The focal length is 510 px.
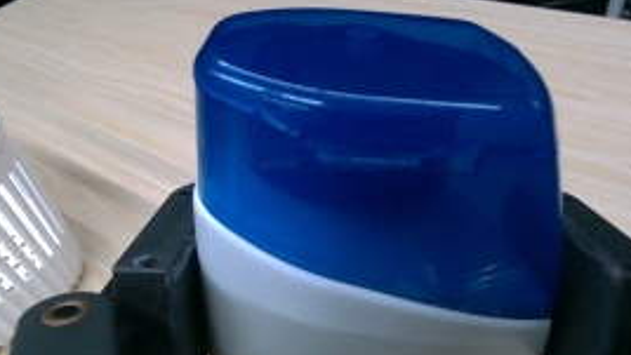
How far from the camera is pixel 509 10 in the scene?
1.418 feet

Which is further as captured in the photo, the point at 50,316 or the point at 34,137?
the point at 34,137

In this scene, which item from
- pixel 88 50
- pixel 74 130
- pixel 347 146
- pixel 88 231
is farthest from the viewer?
pixel 88 50

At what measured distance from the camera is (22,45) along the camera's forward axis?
523mm

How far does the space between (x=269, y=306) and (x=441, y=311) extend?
0.91 inches

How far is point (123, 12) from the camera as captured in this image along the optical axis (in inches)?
21.39

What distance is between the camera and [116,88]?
43.3cm

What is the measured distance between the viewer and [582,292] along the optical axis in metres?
0.07

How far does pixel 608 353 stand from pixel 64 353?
70mm

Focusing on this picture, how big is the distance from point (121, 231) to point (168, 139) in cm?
8.6

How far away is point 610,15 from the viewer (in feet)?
4.66

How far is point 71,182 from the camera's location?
35.1 cm

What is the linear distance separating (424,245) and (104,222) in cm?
29.3

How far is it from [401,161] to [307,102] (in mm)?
13

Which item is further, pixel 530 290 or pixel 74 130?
pixel 74 130

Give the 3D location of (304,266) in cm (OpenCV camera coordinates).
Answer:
(-0.1, 1.2, 6.6)

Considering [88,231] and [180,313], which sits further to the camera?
[88,231]

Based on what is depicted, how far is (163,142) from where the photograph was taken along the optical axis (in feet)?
1.21

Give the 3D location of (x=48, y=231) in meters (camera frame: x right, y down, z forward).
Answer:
(-0.135, 0.027, 0.258)

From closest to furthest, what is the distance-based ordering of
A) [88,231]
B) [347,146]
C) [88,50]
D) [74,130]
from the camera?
[347,146] → [88,231] → [74,130] → [88,50]

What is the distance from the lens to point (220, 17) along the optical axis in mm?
499

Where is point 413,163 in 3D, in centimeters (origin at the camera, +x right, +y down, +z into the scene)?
(1.2, -0.2, 6.2)
